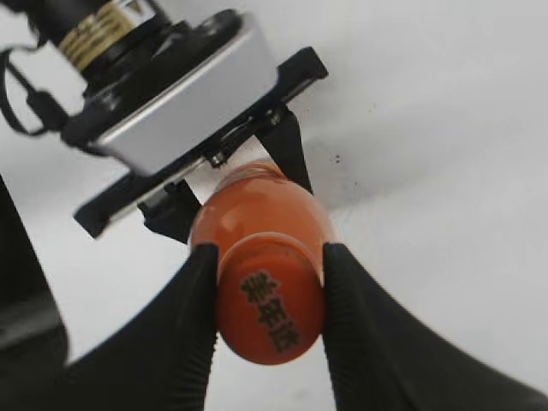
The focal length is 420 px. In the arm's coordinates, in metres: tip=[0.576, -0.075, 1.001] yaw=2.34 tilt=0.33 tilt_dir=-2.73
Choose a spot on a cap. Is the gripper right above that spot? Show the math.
Cap: pixel (270, 312)
Going straight down, the gripper lands at: (271, 277)
Error right in the image ≈ -0.003 m
Error up in the image ≈ -0.004 m
Image right, in the arm's axes = (cos(yaw), sin(yaw)) = (cos(2.34), sin(2.34)) = (-0.696, 0.718)
Image up, in the arm's axes = (-sin(yaw), cos(yaw)) = (-0.718, -0.696)
Move = error right × image right + error up × image up = -0.003 × (-0.696, 0.718) + (-0.004) × (-0.718, -0.696) = (0.005, 0.001) m
Target = tip + move = (0.576, -0.075) + (0.005, 0.001) = (0.581, -0.074) m
Distance to move = √(0.005² + 0.001²) = 0.005 m
Lined up (within 0.02 m)? 0.005 < 0.02, so yes
